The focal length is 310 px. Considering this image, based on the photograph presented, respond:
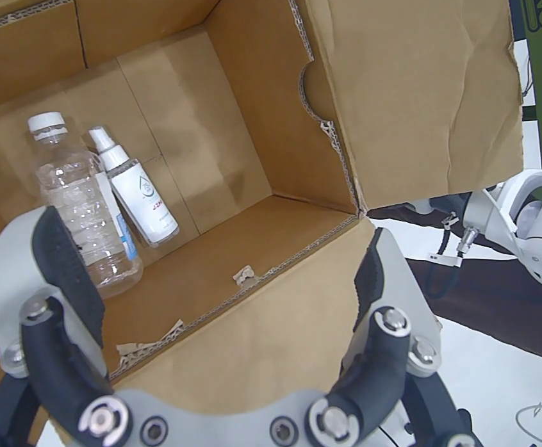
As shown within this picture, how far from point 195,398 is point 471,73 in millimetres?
299

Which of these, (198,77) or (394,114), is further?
(198,77)

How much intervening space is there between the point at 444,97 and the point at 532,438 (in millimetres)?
3230

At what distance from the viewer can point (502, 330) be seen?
0.70m

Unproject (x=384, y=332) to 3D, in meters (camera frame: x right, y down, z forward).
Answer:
(0.029, 0.028, 0.085)

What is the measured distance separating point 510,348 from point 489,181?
2.60 m

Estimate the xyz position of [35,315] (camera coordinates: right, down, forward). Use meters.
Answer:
(-0.058, 0.023, 0.068)

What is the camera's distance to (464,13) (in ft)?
0.67

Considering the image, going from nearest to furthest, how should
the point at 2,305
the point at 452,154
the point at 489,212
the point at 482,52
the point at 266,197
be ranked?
the point at 2,305, the point at 482,52, the point at 452,154, the point at 489,212, the point at 266,197

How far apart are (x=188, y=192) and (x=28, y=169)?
0.17 meters

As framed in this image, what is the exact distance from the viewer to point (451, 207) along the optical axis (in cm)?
34.7

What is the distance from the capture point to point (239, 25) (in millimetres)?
285

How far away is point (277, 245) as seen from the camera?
290mm

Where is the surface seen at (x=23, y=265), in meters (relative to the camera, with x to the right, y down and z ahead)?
(-0.071, 0.012, 0.078)

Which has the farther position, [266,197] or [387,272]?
[266,197]

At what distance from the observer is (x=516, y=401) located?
2.27 m

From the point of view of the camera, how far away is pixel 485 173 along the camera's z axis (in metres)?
0.25

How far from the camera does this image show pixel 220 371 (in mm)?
225

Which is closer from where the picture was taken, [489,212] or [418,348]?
[418,348]

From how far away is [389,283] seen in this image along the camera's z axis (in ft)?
0.34

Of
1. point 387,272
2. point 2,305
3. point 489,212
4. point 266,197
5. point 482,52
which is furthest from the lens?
point 266,197

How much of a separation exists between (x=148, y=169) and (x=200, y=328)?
200 millimetres

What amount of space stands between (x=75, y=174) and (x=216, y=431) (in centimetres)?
27.6
